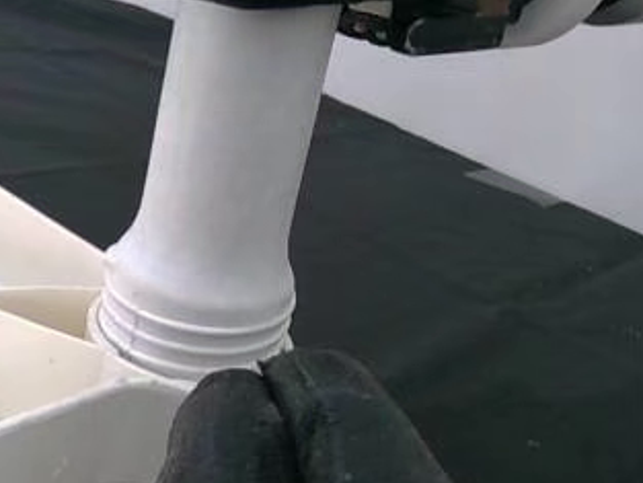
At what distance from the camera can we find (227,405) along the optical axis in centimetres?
7.9

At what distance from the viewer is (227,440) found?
0.239ft

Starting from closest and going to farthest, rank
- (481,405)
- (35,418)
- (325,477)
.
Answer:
(325,477), (35,418), (481,405)

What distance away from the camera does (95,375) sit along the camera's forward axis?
0.21 m

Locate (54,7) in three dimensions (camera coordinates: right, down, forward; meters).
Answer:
(-0.247, -0.215, 0.777)

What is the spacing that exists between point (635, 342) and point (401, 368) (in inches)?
5.69

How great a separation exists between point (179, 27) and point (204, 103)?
0.058 feet

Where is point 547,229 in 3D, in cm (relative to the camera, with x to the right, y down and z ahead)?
(13.7, -0.6, 54.4)

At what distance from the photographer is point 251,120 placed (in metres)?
0.19

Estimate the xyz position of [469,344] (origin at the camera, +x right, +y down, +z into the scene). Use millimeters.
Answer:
(63, 46, 376)

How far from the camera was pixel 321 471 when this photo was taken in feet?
0.23

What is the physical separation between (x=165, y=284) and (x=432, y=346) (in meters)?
0.18

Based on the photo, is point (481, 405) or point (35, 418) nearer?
point (35, 418)

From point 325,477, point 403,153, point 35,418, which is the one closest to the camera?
point 325,477

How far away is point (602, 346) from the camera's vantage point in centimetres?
41.2

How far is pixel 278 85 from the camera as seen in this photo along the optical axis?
0.19m

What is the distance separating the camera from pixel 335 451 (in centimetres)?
7.0

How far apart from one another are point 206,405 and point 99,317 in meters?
0.14

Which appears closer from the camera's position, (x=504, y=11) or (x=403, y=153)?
(x=504, y=11)

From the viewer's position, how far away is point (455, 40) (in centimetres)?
19.5

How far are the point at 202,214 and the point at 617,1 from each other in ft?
0.38
